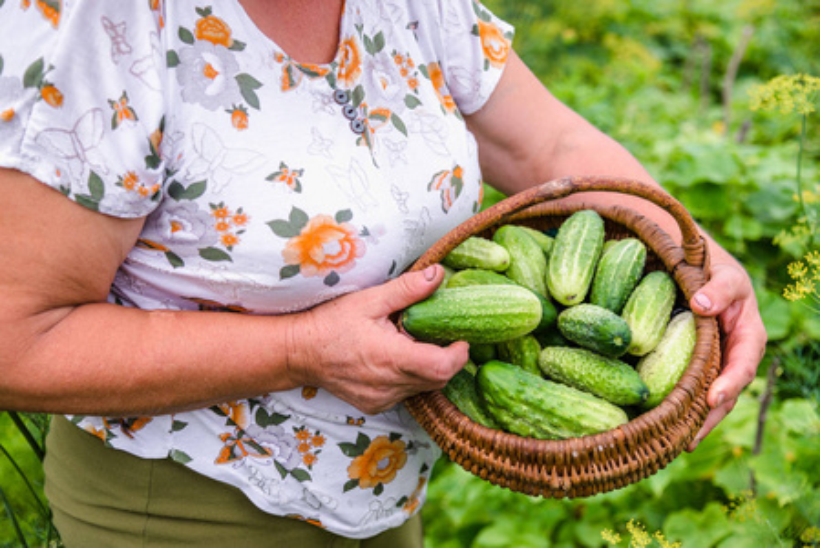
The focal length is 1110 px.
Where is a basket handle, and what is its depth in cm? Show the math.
Position in the image: (607, 185)
Edges: (477, 214), (696, 225)
Apparent size = sqrt((696 - 477)^2 + (225 - 214)^2) = 219 px
Real size: about 20.4 cm
Depth = focal length * real size / apparent size = 1110 * 20.4 / 219 = 103.4 cm
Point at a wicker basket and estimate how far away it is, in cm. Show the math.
Position in the image: (612, 444)
Edges: (546, 495), (638, 181)
Apparent size = sqrt((638 - 546)^2 + (495 - 181)^2) = 327 px
Real size: about 28.3 cm
Depth = focal length * real size / apparent size = 1110 * 28.3 / 327 = 96.1 cm
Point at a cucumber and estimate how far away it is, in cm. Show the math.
Position in the image: (541, 404)
Edges: (477, 386), (627, 421)
Apparent size = sqrt((627 - 477)^2 + (421 - 386)^2) = 154 px
Real size: about 13.8 cm
Depth = focal length * real size / apparent size = 1110 * 13.8 / 154 = 99.5 cm
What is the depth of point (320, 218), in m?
0.93
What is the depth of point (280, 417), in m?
1.00
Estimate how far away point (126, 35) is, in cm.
85.3
